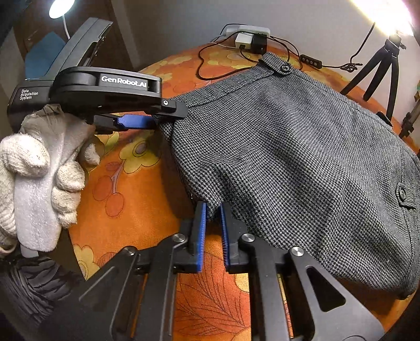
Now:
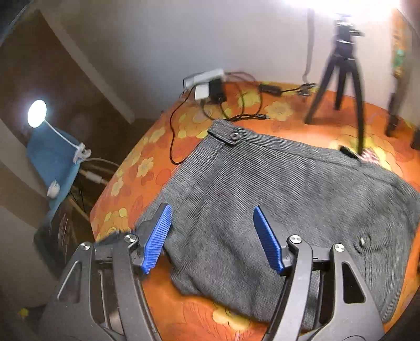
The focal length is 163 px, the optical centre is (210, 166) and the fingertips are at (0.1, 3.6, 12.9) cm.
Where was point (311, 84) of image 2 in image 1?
[356, 64]
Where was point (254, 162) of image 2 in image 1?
[304, 93]
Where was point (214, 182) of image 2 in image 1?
[259, 97]
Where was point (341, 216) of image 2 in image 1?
[383, 164]
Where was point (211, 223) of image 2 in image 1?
[258, 130]
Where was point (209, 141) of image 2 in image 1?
[256, 67]
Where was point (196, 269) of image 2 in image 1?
[239, 177]
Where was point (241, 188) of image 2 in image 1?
[292, 109]
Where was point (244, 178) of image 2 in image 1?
[294, 103]
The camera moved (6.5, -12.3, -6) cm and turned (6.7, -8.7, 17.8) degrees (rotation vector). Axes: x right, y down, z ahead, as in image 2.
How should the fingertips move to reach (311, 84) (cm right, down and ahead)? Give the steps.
In image 1: (356, 64)
Lens distortion: too large to triangulate
Depth ≈ 21.5 cm
Right of the camera ≈ 17.3 cm
Down from the camera ≈ -14.0 cm
Offset = (right, down, depth) − fingertips = (17.3, -14.0, 21.5) − (0.1, 3.6, 12.9) = (17.2, -17.6, 8.6) cm
Between the fingers? no
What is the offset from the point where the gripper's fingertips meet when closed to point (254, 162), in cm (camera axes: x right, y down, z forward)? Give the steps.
In image 1: (304, 93)
Lens distortion: too large to triangulate
Depth ≈ 24.0 cm
Right of the camera ≈ 6.6 cm
Down from the camera ≈ -0.5 cm
Offset = (right, down, depth) − fingertips = (6.6, -0.5, 24.0) − (0.1, 3.6, 12.9) = (6.5, -4.1, 11.1) cm
Between the fingers? no
